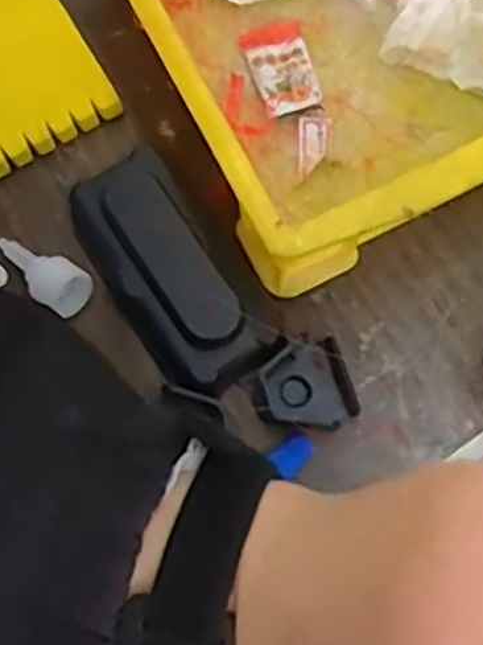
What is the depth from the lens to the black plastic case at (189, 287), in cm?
34.8
